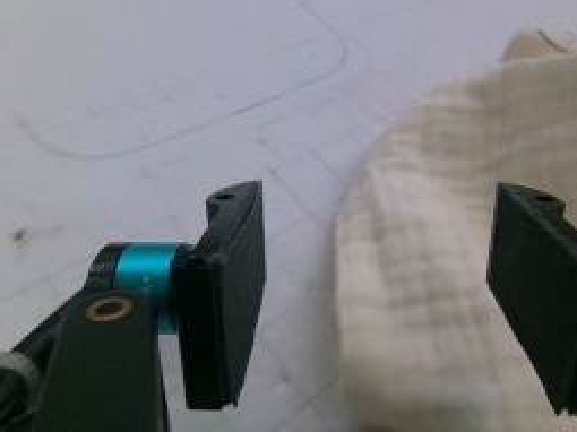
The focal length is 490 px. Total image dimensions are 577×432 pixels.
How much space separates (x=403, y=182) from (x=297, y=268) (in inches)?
1.84

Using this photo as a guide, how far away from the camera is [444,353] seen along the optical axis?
118 mm

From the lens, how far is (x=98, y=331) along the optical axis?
66 mm

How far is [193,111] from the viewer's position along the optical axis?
0.639 feet

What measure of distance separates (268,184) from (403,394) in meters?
0.085

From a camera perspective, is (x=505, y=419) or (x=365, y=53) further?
(x=365, y=53)

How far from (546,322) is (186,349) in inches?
2.22

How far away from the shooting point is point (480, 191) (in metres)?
0.160

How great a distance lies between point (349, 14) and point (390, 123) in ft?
0.278

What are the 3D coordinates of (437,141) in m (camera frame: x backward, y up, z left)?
(-0.166, 0.026, -0.052)

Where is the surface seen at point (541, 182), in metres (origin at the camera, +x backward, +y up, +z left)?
(-0.151, 0.011, -0.082)

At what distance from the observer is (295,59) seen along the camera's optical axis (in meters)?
0.224

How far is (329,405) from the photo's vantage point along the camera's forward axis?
0.132 meters

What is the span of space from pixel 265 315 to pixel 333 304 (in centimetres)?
2.1

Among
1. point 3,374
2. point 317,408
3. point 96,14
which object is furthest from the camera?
point 96,14

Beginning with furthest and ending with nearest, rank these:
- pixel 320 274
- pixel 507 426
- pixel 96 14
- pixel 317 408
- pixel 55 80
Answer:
1. pixel 96 14
2. pixel 55 80
3. pixel 320 274
4. pixel 317 408
5. pixel 507 426

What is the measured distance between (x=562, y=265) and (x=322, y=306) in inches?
3.37

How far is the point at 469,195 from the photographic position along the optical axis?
160mm

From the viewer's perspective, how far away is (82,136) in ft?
0.593

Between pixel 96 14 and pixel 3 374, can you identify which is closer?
pixel 3 374

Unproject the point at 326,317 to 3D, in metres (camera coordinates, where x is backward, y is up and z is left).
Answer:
(-0.147, -0.030, -0.012)

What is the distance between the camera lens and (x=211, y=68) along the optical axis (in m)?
0.212

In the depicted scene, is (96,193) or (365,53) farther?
(365,53)
